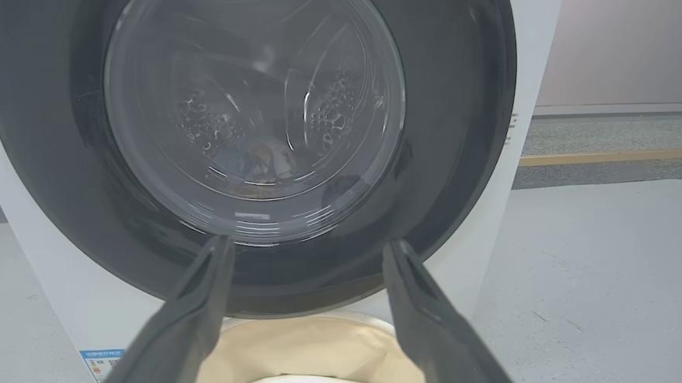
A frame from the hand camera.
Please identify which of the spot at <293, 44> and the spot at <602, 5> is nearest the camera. spot at <293, 44>
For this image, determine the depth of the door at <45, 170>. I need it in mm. 326
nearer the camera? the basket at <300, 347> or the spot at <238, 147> spot at <238, 147>
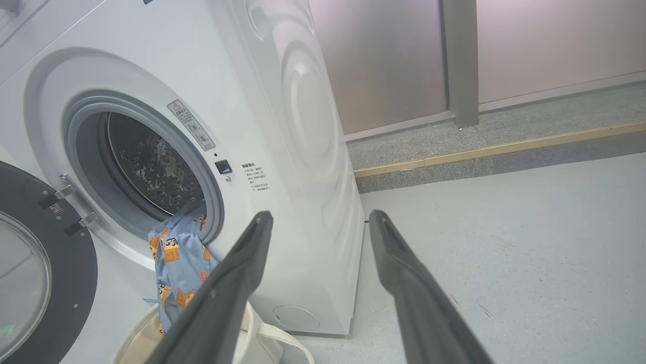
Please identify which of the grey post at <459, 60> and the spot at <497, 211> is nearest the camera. spot at <497, 211>
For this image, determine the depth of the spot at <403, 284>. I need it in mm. 82
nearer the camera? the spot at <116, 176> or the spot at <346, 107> spot at <116, 176>
